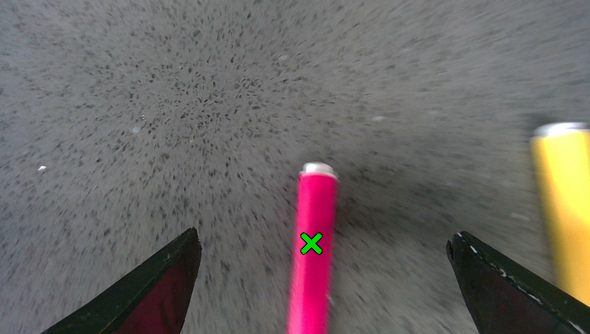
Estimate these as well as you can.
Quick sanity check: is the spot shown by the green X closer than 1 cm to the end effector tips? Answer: No
